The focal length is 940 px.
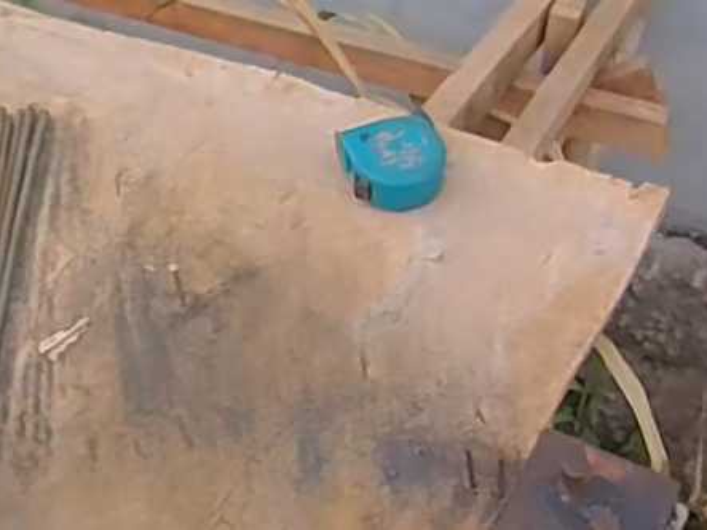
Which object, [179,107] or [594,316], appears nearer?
[594,316]

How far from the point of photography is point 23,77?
0.910 meters

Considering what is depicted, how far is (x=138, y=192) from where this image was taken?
789mm

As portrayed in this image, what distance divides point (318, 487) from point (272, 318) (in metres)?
0.145

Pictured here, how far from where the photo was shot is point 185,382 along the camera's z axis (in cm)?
65.7

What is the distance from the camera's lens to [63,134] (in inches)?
33.33

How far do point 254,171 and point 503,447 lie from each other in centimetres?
33.0

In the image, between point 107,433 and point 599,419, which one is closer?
point 107,433

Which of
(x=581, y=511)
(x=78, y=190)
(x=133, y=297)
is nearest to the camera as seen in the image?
(x=581, y=511)

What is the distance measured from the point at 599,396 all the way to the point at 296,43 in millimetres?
892

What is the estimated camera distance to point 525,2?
1094 mm

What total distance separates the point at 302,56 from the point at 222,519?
763 mm

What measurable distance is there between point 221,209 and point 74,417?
0.702 feet

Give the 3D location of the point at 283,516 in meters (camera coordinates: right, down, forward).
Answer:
(-0.044, 0.156, 0.585)

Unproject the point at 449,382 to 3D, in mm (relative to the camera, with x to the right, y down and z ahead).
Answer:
(66, 80, 646)

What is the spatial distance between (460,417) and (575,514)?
0.099m

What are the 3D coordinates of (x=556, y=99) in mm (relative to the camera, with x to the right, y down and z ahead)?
(217, -177, 1011)

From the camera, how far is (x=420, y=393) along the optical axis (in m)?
0.640

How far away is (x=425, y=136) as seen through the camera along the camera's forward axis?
766 millimetres

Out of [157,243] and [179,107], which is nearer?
[157,243]

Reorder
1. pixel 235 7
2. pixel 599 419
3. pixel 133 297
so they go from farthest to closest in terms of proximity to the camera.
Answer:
pixel 599 419 → pixel 235 7 → pixel 133 297

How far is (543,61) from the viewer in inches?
43.78

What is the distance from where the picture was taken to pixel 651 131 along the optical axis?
105.5 cm
